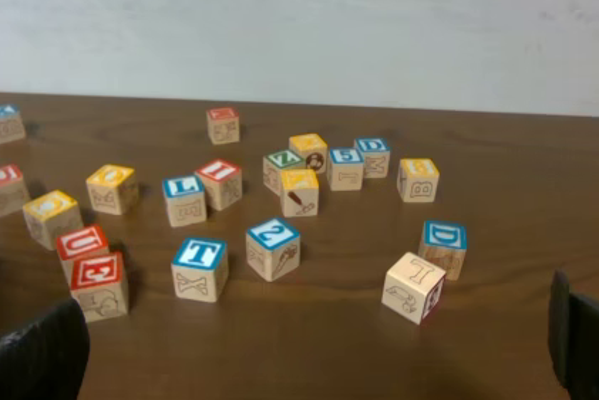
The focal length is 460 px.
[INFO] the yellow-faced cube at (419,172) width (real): 0.036 m.
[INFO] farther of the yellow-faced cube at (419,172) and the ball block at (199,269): The yellow-faced cube.
